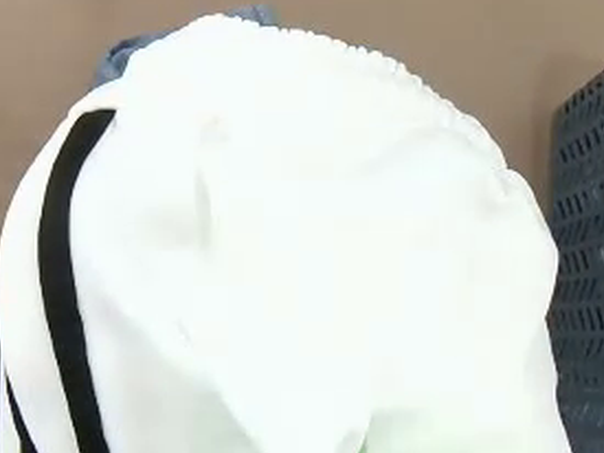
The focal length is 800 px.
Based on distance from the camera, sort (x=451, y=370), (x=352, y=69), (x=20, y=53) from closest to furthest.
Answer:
(x=451, y=370) → (x=352, y=69) → (x=20, y=53)

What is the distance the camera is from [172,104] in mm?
171

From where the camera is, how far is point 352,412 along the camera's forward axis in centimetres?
13.8

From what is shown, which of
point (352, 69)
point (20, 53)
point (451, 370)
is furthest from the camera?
point (20, 53)

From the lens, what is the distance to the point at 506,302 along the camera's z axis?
0.162 m

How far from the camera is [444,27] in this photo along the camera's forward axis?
1.658 ft

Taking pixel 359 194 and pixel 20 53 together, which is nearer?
pixel 359 194

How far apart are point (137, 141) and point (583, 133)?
0.358 meters

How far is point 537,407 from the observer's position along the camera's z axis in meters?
0.160

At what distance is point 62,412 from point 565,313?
365 mm

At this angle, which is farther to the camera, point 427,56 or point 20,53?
point 427,56

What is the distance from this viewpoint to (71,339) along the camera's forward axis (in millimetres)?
148

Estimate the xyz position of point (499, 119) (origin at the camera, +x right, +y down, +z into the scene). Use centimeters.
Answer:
(12.8, -6.9, 50.2)

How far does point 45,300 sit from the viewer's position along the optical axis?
0.498 ft

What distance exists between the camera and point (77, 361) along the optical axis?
5.80 inches

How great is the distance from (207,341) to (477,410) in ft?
0.184

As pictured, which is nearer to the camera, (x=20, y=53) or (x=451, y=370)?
(x=451, y=370)

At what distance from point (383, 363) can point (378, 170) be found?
0.137 feet

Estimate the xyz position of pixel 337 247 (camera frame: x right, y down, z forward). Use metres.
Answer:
(0.007, 0.004, 0.156)

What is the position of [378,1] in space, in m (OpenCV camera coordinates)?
(0.050, -0.146, 0.501)

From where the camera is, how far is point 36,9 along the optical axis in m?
0.472

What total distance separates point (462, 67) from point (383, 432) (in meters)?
0.395

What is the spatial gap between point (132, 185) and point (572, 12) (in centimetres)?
44.9
